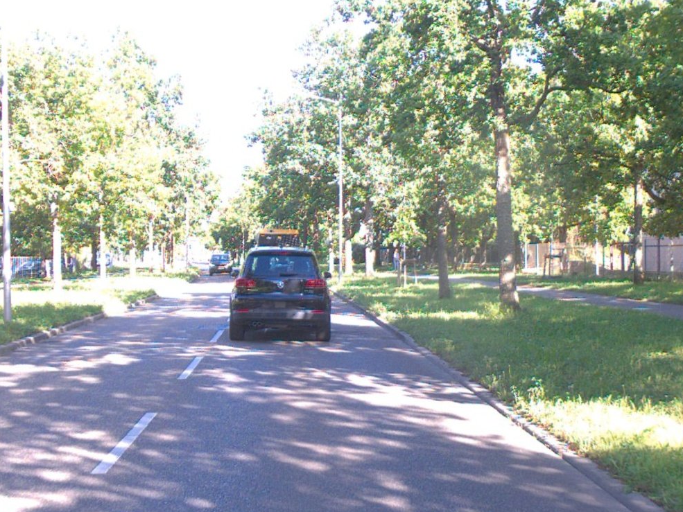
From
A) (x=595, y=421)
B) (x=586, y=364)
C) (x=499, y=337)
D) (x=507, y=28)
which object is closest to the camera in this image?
(x=595, y=421)

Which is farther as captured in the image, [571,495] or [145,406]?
[145,406]

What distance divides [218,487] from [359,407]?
4.11 m

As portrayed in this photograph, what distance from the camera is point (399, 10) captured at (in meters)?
21.6

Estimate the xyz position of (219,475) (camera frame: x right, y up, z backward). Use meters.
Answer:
(-0.86, -1.47, -7.86)

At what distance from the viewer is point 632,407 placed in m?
10.2

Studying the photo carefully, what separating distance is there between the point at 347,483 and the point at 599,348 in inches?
389

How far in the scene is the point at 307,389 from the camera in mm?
12798

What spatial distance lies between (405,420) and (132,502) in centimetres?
404

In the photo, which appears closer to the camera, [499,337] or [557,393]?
[557,393]

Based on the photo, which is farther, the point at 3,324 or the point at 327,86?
the point at 327,86

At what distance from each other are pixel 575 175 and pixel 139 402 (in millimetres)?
33684

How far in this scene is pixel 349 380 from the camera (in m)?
13.7

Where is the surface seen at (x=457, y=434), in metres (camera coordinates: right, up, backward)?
(1.01, -1.48, -9.78)

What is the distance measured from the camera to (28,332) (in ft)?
70.8

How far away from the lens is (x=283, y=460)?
27.2ft

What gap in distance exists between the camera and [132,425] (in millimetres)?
10064

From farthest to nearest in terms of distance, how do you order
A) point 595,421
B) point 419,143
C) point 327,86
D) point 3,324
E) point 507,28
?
point 327,86
point 419,143
point 507,28
point 3,324
point 595,421

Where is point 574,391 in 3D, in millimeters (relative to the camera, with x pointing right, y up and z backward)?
(2362, -1313, -11397)

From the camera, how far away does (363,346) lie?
750 inches

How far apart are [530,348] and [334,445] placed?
8.06 meters

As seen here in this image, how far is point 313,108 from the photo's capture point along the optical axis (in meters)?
56.6

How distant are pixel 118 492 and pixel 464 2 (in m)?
16.4
